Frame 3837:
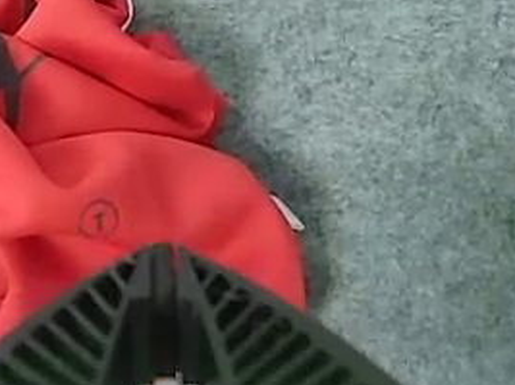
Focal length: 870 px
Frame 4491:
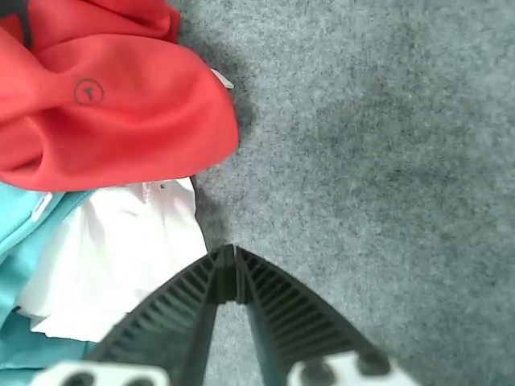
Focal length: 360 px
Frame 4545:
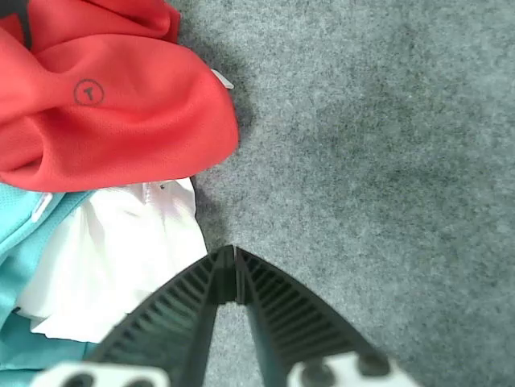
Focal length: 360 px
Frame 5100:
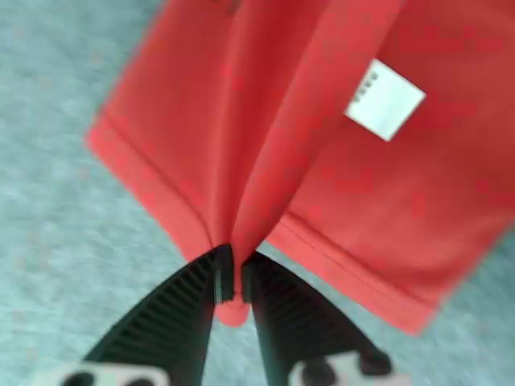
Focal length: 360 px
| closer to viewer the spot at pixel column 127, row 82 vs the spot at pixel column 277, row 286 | The spot at pixel column 277, row 286. |
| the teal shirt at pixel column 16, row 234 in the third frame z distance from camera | 166mm. |
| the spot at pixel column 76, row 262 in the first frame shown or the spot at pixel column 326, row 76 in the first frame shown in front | The spot at pixel column 76, row 262 in the first frame shown. |
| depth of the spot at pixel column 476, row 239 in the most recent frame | 163mm. |
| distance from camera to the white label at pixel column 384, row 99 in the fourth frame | 149mm. |
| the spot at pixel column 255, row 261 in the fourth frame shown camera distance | 123mm. |
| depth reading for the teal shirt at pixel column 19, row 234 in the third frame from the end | 167mm. |
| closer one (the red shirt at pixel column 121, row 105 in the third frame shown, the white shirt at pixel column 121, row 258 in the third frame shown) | The red shirt. |
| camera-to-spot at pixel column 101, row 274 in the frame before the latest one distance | 189mm. |
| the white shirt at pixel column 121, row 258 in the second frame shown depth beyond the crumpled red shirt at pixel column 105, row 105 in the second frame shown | 39mm. |
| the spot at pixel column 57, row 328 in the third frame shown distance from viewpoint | 189mm. |
